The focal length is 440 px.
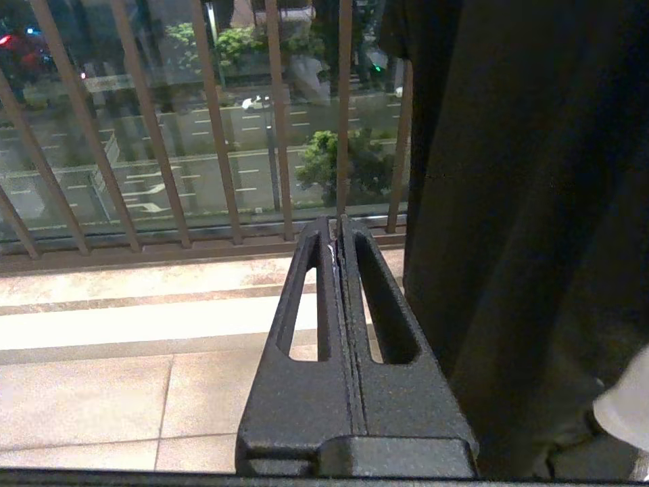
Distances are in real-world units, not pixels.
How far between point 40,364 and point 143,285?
444 millimetres

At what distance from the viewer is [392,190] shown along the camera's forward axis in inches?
41.33

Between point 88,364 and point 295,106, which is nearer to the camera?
point 295,106

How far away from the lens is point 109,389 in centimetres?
111.4

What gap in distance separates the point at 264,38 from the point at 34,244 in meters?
0.72

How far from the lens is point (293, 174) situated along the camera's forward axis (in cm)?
99.4

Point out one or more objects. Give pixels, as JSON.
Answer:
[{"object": "black shirt", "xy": [538, 203]}]

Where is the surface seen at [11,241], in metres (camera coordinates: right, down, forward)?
(-0.778, -0.004, 1.053)

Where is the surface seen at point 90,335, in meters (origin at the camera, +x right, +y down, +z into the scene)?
(-0.613, 0.240, 1.122)

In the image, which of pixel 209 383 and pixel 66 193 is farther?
pixel 209 383

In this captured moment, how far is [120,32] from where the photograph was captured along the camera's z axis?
742 millimetres

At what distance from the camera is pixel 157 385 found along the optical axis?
1.13 meters

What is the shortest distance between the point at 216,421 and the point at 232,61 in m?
0.81

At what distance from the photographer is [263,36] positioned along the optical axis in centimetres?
78.5

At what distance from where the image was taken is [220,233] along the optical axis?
107.0 centimetres

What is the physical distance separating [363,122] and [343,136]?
0.05m

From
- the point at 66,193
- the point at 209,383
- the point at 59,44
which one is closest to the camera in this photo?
the point at 59,44

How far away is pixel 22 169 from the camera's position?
907 mm
